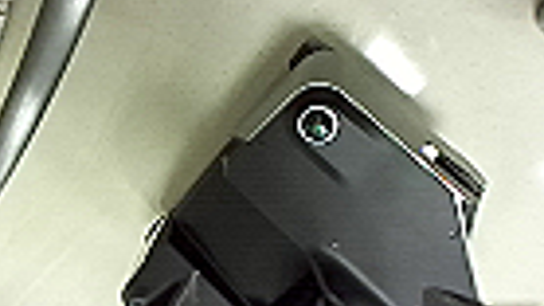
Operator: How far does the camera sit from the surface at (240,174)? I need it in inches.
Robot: 21.8
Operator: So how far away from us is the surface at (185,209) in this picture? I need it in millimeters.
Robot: 678
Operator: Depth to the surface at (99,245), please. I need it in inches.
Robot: 42.6
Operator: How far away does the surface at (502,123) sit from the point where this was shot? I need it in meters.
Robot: 0.711
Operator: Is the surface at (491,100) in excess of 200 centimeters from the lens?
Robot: No
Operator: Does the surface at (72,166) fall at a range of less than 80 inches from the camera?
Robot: Yes
